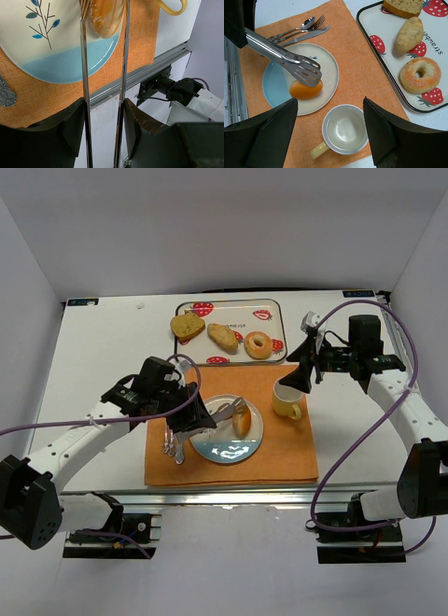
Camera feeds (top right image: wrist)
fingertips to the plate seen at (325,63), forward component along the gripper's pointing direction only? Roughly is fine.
Estimated 20 cm.

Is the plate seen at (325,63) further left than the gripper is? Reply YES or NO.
YES

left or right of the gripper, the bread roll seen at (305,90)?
Left, no doubt.

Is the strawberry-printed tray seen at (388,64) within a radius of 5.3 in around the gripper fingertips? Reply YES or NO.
NO

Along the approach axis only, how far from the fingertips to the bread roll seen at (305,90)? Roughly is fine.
Around 10 cm to go.

